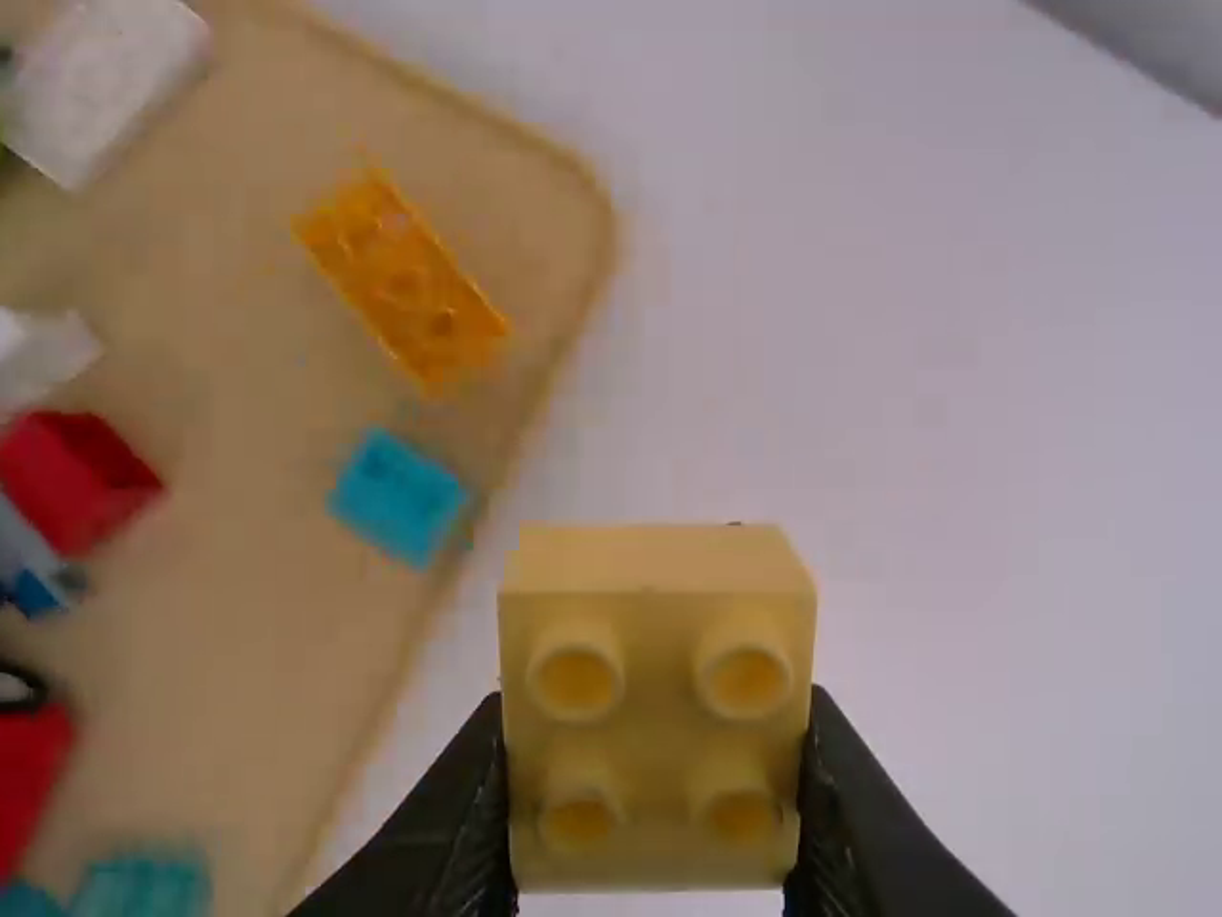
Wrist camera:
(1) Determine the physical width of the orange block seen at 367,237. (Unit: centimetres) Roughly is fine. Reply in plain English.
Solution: To grasp the orange block seen at 367,237, the gripper must open about 3 cm.
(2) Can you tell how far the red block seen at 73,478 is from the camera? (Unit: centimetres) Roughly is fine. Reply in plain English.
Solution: The red block seen at 73,478 appears at a camera distance of 20 cm.
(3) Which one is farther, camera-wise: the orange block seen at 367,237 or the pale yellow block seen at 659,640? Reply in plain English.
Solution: Of the orange block seen at 367,237 and the pale yellow block seen at 659,640, the one sitting further away is the orange block.
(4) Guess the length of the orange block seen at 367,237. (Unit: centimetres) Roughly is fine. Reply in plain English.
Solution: The object referred to as the orange block seen at 367,237 is roughly 6 cm long.
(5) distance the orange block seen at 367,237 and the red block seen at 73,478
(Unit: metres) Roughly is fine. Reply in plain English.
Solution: The distance from the orange block seen at 367,237 to the red block seen at 73,478 is 0.10 m.
